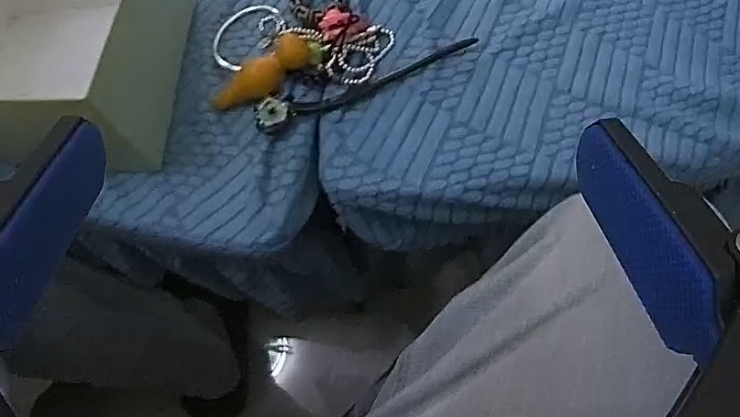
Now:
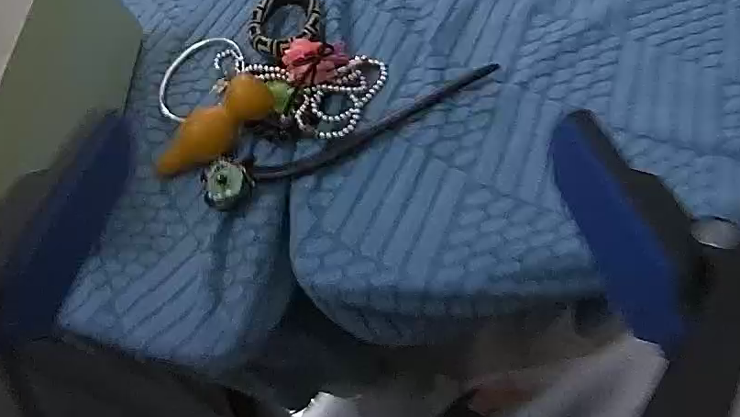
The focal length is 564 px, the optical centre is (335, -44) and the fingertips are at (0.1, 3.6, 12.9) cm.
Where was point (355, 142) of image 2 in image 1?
[370, 88]
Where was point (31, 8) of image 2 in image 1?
out of view
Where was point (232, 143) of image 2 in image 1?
[278, 85]
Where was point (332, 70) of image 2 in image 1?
[355, 34]
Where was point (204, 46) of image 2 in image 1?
[250, 12]
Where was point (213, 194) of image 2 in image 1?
[264, 121]
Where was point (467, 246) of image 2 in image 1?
[449, 165]
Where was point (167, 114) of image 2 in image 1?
[221, 62]
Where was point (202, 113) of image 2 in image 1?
[254, 62]
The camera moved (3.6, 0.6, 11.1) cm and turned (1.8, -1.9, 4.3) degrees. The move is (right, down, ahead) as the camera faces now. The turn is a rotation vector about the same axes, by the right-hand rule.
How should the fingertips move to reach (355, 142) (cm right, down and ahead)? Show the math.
Same point in image 1: (370, 88)
Lens distortion: small
Without the rotation = (370, 88) rotated by (-1.8, 1.9, -4.3) degrees = (400, 103)
Shift in x = 400 - 355 = 45 px
Pixels from centre = 400 - 335 = 65 px
Depth = (focal length × move right - pixels from centre × move ahead) / shift = (564 × 3.6 - 65 × 11.1) / 45 = (2030.4 - 721.5) / 45 = 1308.9 / 45 = 29.1 cm
Right of the camera ≈ 1.1 cm
Down from the camera ≈ 9.9 cm
Offset = (right, down, depth) - fingertips = (1.1, 9.9, 29.1) - (0.1, 3.6, 12.9) = (1.0, 6.3, 16.2) cm
If I closed now, would that point be between the fingertips? no
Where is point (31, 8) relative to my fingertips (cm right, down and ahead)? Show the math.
Same point in image 1: out of view, so can't triangulate
Estimated depth ≈ 28.2 cm
Right of the camera ≈ -17.0 cm
Down from the camera ≈ 2.9 cm
Offset = (right, down, depth) - fingertips = (-17.0, 2.9, 28.2) - (0.1, 3.6, 12.9) = (-17.1, -0.7, 15.3) cm
If I closed now, would that point be between the fingertips? no
